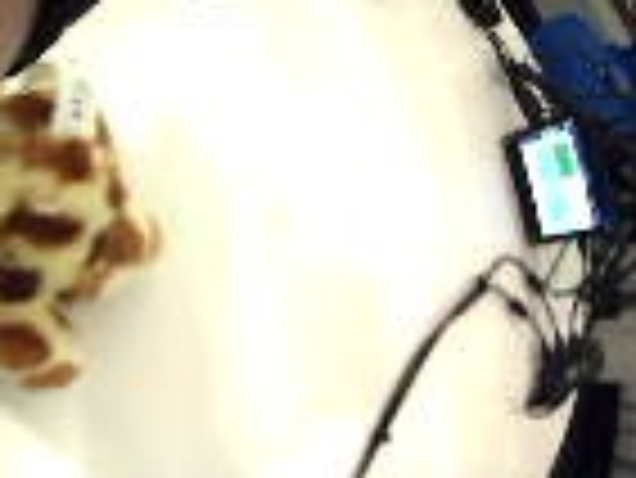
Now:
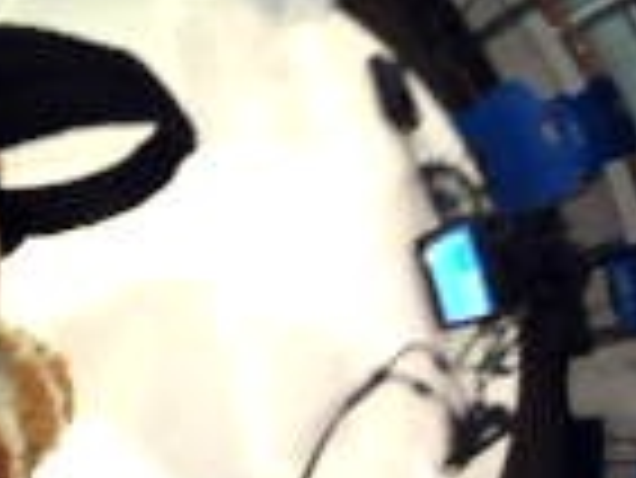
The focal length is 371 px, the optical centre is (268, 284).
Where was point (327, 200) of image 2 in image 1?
[421, 73]
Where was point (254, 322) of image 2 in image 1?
[355, 188]
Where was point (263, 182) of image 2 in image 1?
[354, 38]
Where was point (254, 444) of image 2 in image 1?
[353, 351]
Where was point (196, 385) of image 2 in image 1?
[282, 261]
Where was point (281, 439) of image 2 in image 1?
[384, 347]
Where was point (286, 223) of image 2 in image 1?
[383, 84]
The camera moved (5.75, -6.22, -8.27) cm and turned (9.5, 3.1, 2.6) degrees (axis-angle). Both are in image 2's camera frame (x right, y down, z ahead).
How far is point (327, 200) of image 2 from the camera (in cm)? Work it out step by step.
In image 1: (421, 73)
Lens distortion: too large to triangulate
Estimated depth ≈ 43.4 cm
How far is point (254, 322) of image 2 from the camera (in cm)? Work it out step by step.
In image 1: (355, 188)
Lens distortion: small
Without the rotation = (355, 188) rotated by (-9.5, -3.1, -2.6) degrees = (329, 249)
Shift in x = 329 - 254 = 75 px
Pixels from centre = 329 - 268 = 61 px
Depth = (focal length * move right - pixels from centre * move ahead) / shift = (371 * 5.75 - 61 * (-8.27)) / 75 = (2133.25 - (-504.47)) / 75 = 2637.72 / 75 = 35.2 cm
